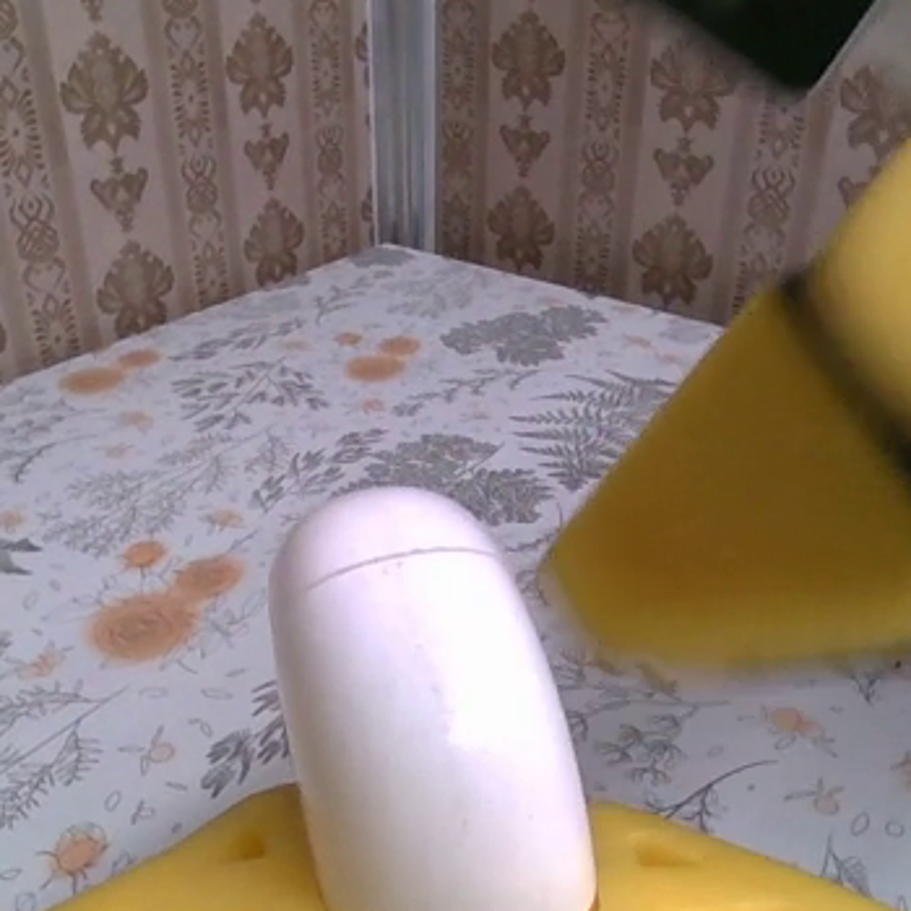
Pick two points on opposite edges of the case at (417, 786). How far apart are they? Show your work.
Physical span ≈ 1.9 cm
Opposite edges: (305, 815), (572, 748)
Span in the image = √((572 − 305)² + (815 − 748)²) = 275 px
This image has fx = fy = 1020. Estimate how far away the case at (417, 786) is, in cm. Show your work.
Distance = focal length × physical span / span in the image = 1020 × 1.9 / 275 = 7.0 cm
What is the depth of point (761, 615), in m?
0.08
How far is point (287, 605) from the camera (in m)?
0.08
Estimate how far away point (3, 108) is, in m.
0.61
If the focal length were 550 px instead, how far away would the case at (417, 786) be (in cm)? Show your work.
Distance = focal length × physical span / span in the image = 550 × 1.9 / 275 = 3.8 cm
